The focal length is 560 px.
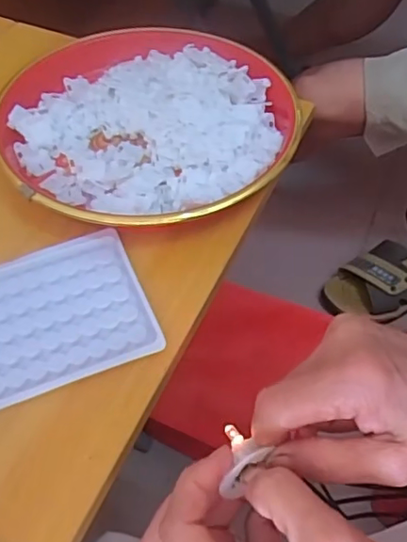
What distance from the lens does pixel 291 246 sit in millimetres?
1024

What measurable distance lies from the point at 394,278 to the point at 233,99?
21.47 inches

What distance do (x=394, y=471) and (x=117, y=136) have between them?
0.980 feet

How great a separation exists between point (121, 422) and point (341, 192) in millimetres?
825

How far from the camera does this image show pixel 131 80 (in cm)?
44.8

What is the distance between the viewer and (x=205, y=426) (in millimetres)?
710

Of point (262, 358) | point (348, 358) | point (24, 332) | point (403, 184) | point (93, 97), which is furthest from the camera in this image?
point (403, 184)

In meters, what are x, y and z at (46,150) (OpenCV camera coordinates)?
(-0.114, -0.088, 0.407)

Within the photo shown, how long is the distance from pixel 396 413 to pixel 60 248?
0.223 meters

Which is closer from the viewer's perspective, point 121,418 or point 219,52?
point 121,418

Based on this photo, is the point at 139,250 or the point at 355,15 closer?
the point at 139,250

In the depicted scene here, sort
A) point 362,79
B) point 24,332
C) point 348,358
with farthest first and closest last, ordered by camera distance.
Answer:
point 362,79 > point 24,332 > point 348,358

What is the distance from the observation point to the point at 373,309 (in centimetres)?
88.6

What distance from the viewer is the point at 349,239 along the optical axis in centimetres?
103.4

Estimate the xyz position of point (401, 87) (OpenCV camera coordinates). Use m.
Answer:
(0.244, -0.227, 0.690)

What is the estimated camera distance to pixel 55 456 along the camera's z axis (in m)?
0.286

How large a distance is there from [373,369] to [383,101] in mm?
551

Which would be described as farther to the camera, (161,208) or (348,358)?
(161,208)

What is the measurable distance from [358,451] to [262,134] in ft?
0.798

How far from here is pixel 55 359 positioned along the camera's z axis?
313 millimetres

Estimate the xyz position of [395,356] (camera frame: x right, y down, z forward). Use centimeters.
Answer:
(8.2, 3.6, 24.1)

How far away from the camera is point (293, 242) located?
3.368 feet

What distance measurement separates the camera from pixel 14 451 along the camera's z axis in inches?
11.28
